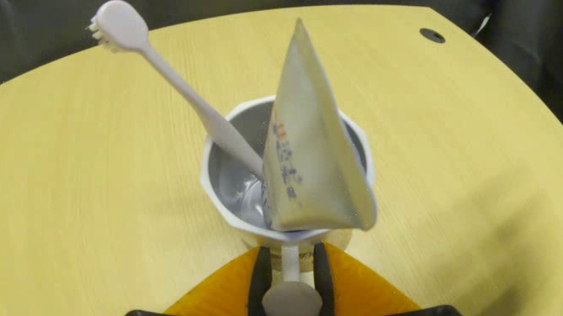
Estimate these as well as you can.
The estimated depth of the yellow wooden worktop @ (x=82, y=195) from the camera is 20cm.
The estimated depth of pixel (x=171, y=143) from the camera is 23cm.
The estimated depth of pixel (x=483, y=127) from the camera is 26cm.
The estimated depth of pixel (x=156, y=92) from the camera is 26cm.
